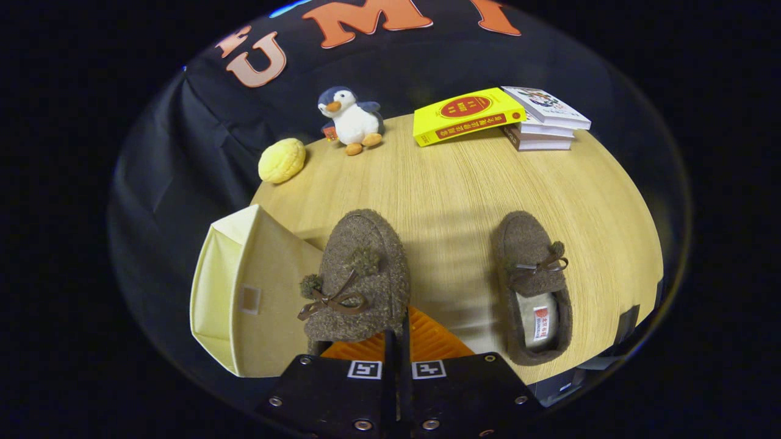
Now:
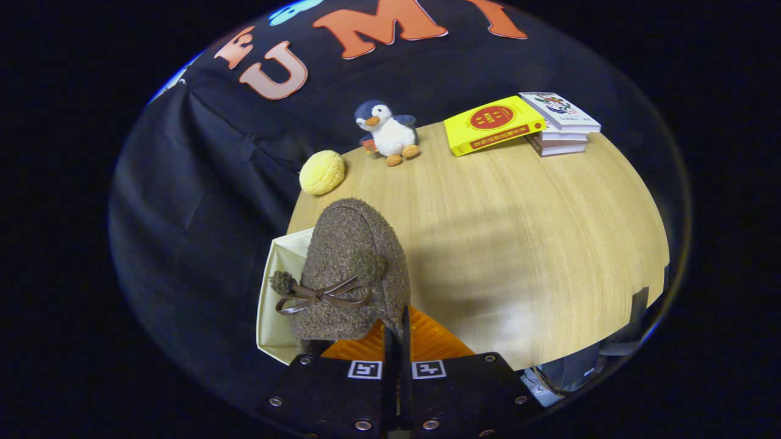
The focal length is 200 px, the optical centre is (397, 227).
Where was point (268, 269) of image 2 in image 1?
[204, 253]
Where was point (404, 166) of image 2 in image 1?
[364, 156]
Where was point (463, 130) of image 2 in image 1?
[431, 119]
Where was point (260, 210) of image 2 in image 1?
[226, 198]
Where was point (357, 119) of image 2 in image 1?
[319, 105]
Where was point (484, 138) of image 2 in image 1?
[452, 126]
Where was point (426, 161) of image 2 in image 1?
[388, 151]
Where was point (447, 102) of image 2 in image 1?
[423, 92]
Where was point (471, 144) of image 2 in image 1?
[437, 132]
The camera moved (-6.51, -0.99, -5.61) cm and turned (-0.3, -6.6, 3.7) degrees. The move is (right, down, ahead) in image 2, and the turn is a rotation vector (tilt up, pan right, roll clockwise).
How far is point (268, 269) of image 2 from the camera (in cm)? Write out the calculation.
Same point in image 1: (204, 253)
Lens distortion: too large to triangulate
Depth by eye ≈ 33.1 cm
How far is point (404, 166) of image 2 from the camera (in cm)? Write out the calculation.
Same point in image 1: (364, 156)
Lens distortion: too large to triangulate
Depth by eye ≈ 54.4 cm
